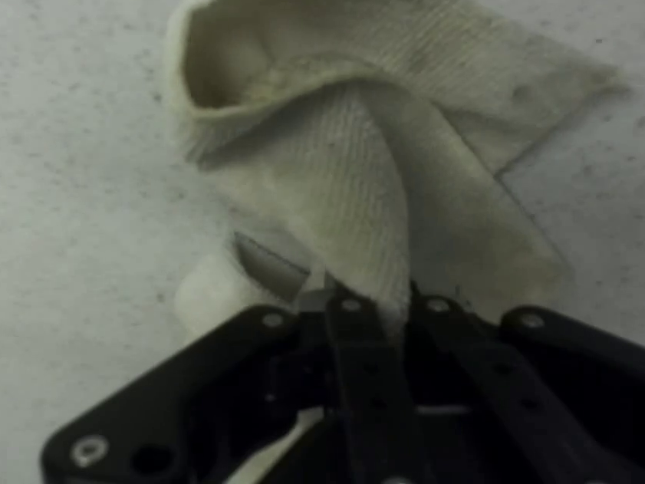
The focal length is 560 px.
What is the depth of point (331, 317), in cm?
12.4
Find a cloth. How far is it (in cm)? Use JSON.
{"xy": [363, 93], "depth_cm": 15.0}
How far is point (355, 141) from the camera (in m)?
0.145
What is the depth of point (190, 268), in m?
0.194
